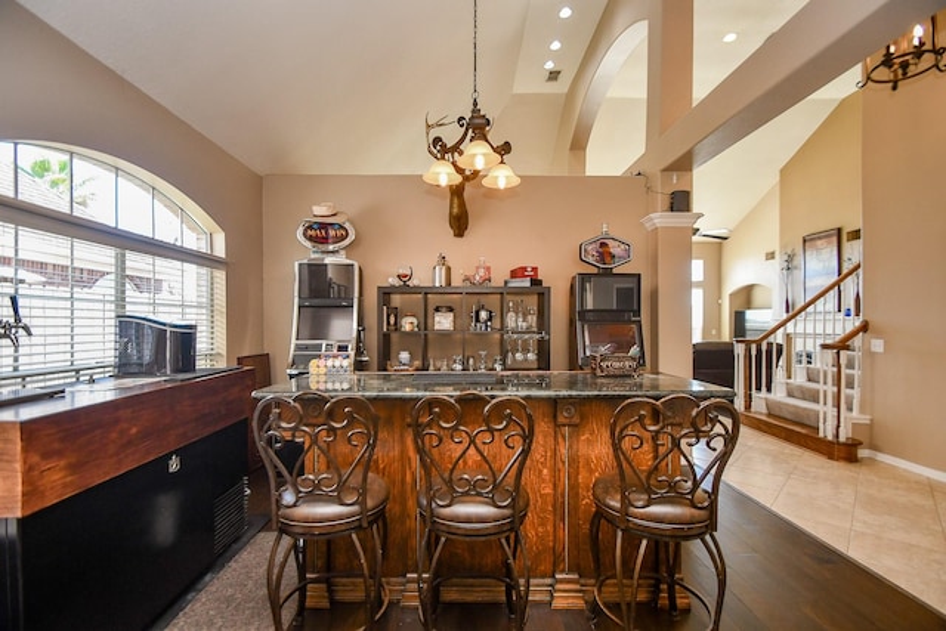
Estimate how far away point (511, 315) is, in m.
4.180
